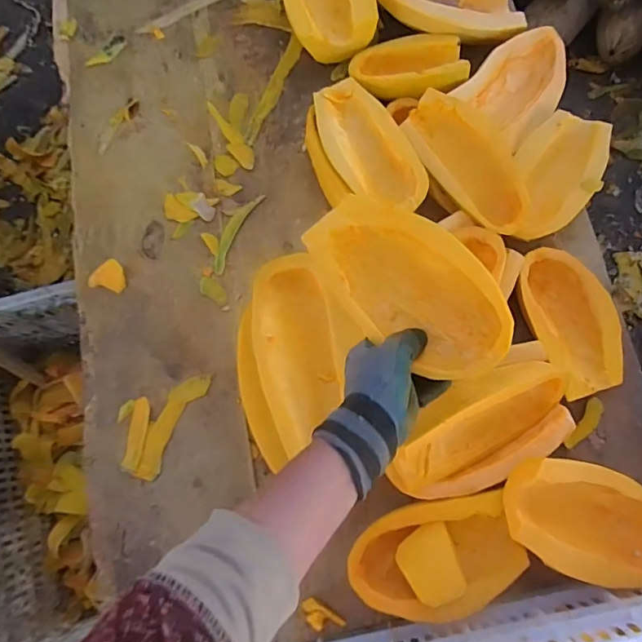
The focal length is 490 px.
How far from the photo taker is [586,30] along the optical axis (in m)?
1.00

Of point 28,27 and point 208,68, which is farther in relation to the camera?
point 28,27

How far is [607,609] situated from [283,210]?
60.6 cm

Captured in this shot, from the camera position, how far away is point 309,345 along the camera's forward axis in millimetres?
580

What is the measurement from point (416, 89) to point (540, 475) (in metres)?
0.49

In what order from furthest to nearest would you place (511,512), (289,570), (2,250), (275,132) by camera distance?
1. (2,250)
2. (275,132)
3. (511,512)
4. (289,570)

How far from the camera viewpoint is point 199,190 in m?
0.69

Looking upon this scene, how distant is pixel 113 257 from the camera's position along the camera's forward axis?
673 millimetres

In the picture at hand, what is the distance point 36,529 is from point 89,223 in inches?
21.36

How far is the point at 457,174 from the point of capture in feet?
2.02

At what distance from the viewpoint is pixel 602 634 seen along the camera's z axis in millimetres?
458

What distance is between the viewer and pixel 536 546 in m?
0.48

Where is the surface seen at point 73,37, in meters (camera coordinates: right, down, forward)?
(-0.349, -0.406, 0.725)

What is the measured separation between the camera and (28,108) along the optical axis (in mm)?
1070

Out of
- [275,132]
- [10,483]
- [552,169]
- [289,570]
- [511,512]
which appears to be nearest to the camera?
[289,570]

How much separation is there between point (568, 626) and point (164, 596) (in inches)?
16.76

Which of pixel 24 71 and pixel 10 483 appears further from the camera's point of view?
pixel 24 71

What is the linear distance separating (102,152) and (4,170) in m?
0.48

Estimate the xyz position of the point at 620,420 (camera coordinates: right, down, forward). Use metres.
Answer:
(0.382, 0.126, 0.596)

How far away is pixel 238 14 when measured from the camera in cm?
72.1

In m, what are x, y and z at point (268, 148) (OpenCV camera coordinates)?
(-0.071, -0.246, 0.697)

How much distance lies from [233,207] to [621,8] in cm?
90.3

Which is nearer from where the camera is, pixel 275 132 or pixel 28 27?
pixel 275 132
